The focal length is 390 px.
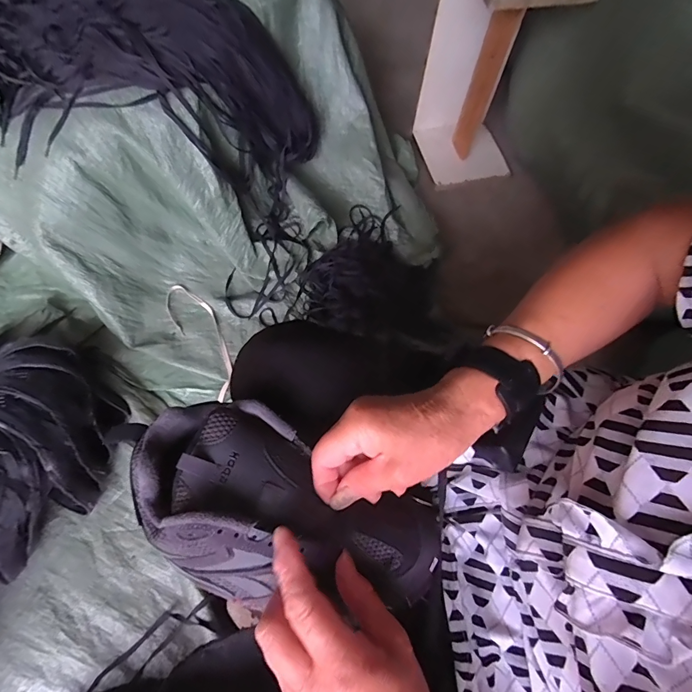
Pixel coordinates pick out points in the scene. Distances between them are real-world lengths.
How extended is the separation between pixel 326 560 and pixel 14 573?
60.2 centimetres

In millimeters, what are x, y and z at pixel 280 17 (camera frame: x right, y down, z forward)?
(-127, -636, 757)

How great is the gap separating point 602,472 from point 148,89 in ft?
2.588

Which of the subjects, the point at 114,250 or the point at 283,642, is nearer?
the point at 283,642

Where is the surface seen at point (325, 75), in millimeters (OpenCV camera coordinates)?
(-44, -594, 858)

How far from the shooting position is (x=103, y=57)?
24.30 inches

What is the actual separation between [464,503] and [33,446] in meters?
0.603

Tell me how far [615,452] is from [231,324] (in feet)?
2.380

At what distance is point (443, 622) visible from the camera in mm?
298

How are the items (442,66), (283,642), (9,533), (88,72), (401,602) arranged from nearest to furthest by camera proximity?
(283,642) → (401,602) → (9,533) → (88,72) → (442,66)

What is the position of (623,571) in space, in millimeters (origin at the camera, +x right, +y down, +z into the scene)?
(140, 114, 197)

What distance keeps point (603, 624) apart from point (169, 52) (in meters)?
0.845

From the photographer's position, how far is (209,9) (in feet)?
2.115

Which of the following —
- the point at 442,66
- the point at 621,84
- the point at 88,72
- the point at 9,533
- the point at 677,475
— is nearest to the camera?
the point at 677,475

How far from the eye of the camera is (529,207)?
103.1cm

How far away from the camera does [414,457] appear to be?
25.8 centimetres

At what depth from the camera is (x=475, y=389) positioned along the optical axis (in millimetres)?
267

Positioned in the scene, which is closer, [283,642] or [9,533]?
[283,642]

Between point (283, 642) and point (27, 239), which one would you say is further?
point (27, 239)

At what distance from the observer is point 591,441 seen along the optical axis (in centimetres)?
24.7

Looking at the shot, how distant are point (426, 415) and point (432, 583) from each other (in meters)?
0.147

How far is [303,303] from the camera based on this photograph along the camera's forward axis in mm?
838

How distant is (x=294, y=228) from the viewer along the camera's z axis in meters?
0.897
